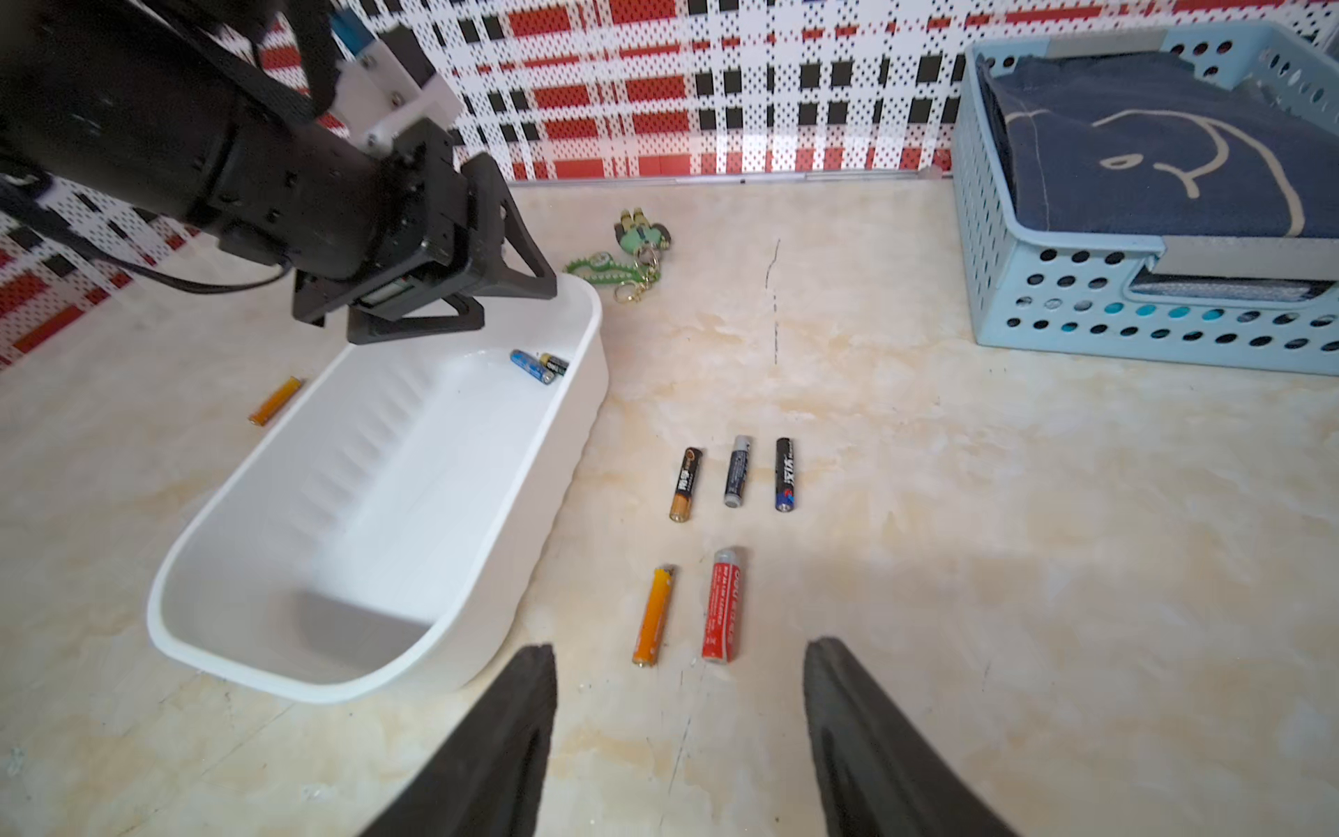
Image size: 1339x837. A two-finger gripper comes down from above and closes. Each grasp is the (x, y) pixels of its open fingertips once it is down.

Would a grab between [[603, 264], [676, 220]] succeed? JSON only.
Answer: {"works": true}

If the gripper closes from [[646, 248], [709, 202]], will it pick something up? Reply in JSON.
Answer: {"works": false, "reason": "finger_hits_object"}

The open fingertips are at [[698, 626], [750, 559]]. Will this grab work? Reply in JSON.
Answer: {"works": false, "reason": "slips"}

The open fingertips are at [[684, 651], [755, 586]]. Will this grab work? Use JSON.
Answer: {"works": false, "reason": "slips"}

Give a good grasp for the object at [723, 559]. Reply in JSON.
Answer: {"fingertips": [[688, 603], [759, 613]]}

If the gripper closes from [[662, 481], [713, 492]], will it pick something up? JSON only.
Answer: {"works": true}

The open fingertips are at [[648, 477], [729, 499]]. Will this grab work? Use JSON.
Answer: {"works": false, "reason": "blocked"}

